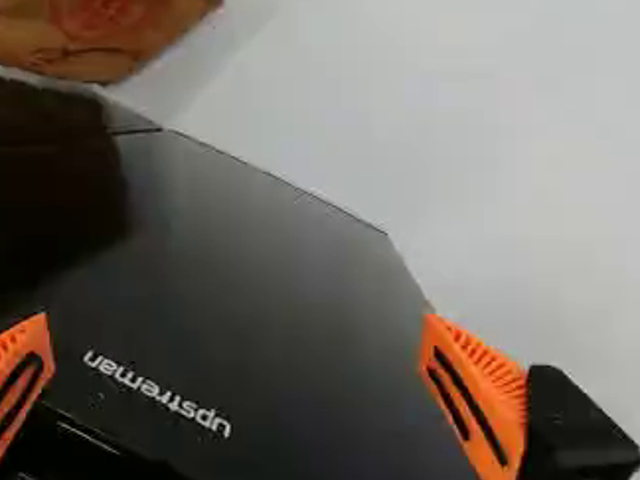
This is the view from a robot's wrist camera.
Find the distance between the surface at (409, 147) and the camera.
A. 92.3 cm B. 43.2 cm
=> A. 92.3 cm
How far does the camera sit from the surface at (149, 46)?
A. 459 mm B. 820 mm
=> B. 820 mm
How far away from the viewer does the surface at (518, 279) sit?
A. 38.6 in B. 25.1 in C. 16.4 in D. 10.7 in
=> A. 38.6 in
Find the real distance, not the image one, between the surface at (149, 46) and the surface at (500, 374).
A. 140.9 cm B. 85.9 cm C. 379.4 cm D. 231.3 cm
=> B. 85.9 cm
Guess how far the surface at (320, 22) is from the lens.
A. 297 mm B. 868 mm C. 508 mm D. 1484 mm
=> B. 868 mm
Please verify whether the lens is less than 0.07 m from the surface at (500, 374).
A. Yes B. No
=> B. No
